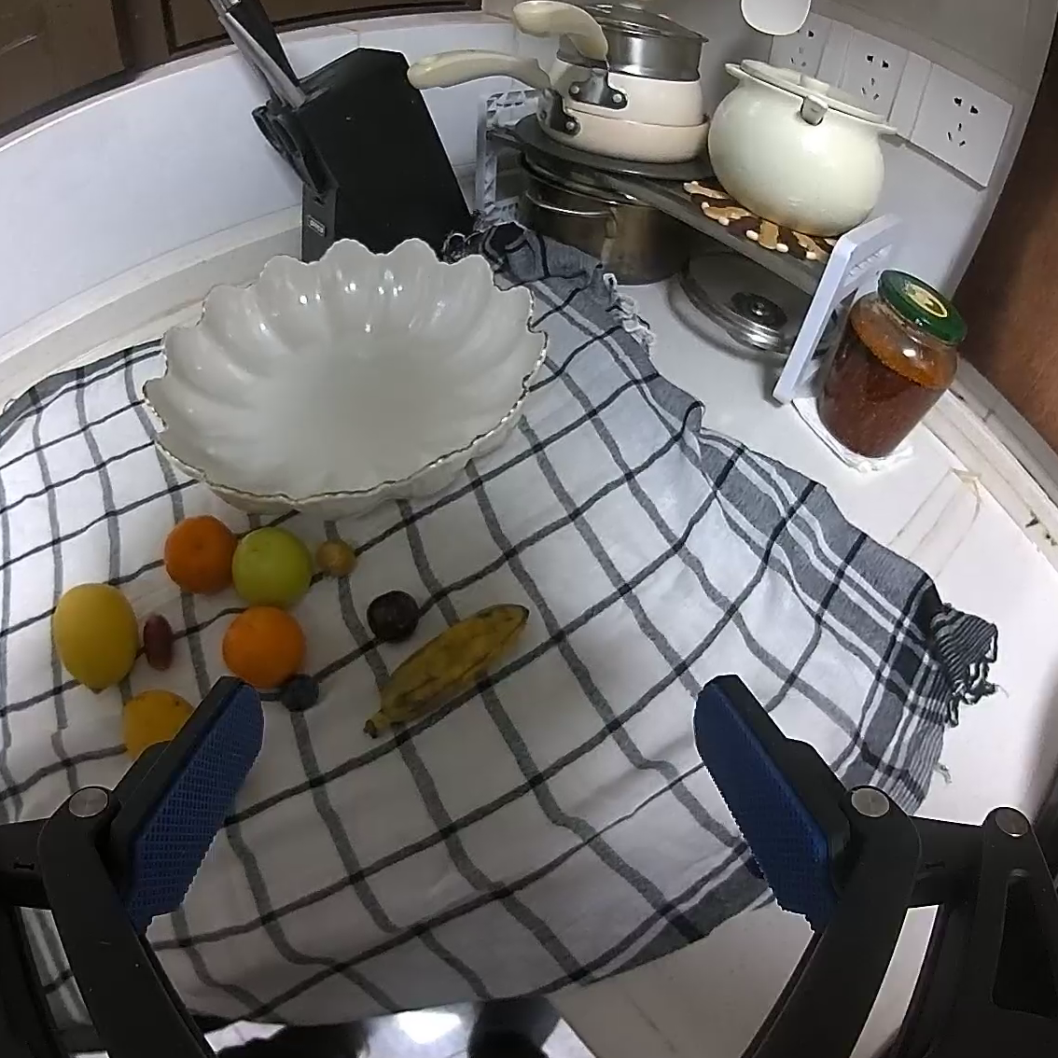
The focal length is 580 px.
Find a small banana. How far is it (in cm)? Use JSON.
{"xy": [446, 666], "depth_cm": 28.9}
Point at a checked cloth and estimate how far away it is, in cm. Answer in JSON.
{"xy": [544, 834], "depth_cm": 25.9}
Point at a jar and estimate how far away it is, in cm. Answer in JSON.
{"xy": [891, 367], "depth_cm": 34.1}
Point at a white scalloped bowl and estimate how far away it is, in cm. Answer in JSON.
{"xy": [341, 383], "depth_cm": 44.0}
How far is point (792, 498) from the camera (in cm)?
37.0
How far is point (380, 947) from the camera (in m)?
0.22
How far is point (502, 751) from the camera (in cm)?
28.6
